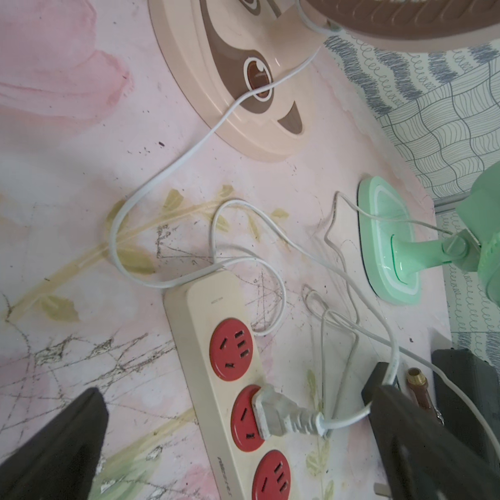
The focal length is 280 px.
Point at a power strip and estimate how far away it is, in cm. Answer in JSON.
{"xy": [205, 306], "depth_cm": 18.1}
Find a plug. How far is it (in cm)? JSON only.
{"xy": [283, 417], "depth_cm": 17.2}
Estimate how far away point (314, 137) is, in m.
0.39
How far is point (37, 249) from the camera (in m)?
0.15
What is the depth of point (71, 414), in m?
0.08
